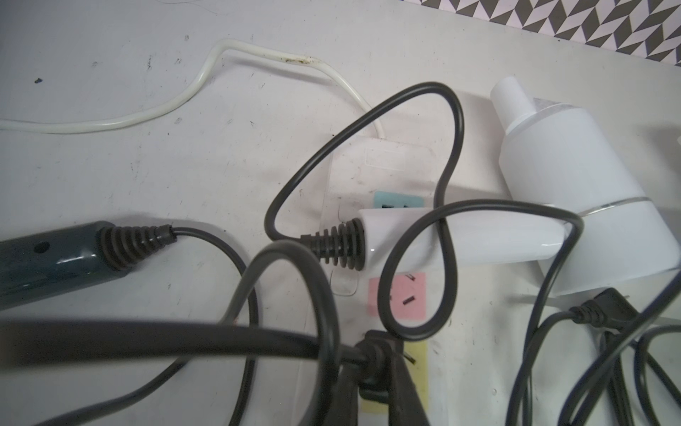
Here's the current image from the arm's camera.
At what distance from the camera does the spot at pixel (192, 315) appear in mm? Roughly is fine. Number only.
144

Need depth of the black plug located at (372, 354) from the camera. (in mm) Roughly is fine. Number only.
87

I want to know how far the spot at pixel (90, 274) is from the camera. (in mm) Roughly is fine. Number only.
126

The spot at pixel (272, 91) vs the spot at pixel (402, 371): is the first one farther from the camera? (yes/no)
yes

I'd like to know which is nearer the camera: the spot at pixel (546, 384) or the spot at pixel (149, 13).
spot at pixel (546, 384)

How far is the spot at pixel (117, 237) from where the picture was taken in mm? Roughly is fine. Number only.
132

